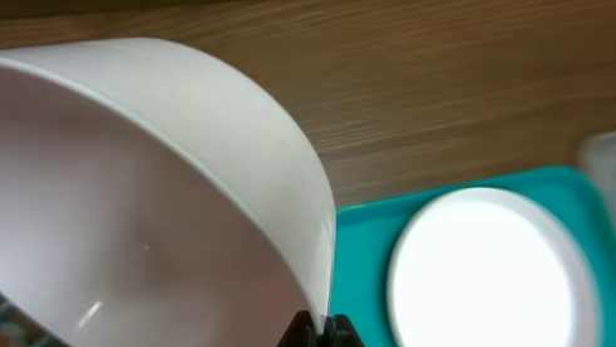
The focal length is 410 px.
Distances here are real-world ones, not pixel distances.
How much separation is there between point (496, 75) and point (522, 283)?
0.692 ft

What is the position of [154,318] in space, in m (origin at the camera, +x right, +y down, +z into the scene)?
(-0.058, 0.055, 0.156)

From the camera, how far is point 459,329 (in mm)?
327

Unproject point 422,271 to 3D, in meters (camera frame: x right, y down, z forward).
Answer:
(0.096, 0.082, 0.336)

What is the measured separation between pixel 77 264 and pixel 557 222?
1.285 feet

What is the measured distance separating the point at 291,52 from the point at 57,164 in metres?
0.279

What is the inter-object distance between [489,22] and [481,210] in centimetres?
21.7

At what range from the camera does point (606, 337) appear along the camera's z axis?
35.0 centimetres

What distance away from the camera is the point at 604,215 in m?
0.372

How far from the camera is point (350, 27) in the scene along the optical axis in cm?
40.5

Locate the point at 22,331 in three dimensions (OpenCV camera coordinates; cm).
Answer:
(-18.9, 10.4, 27.2)

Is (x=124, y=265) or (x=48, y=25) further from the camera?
(x=48, y=25)

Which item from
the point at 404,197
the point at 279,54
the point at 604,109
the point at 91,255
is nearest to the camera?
the point at 91,255

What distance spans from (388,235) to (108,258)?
0.781ft

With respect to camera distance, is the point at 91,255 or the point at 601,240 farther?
the point at 601,240

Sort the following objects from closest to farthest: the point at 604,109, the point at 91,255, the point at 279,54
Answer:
1. the point at 91,255
2. the point at 279,54
3. the point at 604,109

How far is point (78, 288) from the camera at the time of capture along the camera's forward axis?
5.84 inches

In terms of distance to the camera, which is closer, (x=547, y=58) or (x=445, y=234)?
(x=445, y=234)

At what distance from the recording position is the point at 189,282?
162 millimetres

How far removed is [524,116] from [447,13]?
0.135m

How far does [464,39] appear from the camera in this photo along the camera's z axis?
0.426 metres

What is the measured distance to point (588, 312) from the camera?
0.330m

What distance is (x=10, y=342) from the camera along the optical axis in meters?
0.269
